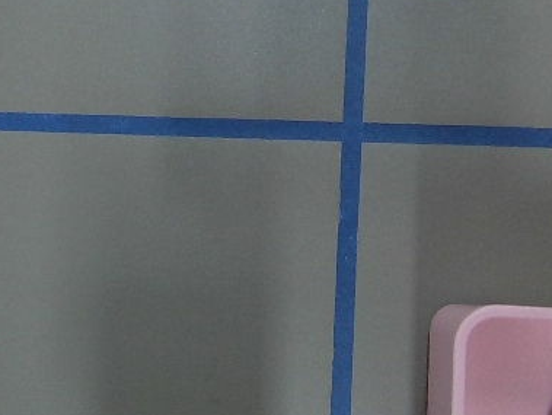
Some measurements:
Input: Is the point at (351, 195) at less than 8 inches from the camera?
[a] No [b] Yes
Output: a
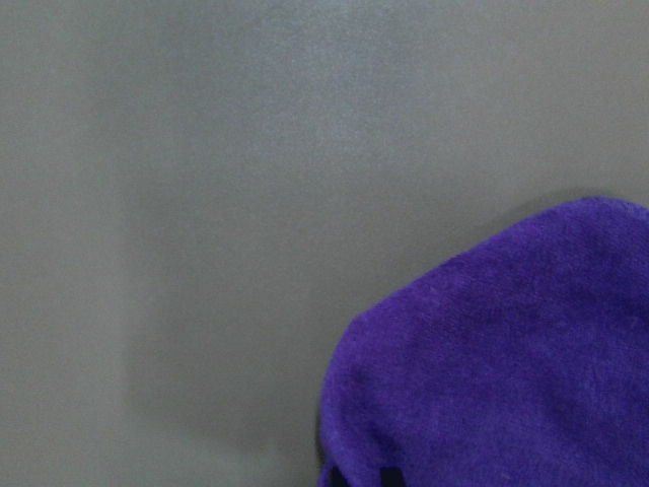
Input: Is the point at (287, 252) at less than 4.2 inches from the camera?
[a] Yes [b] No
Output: b
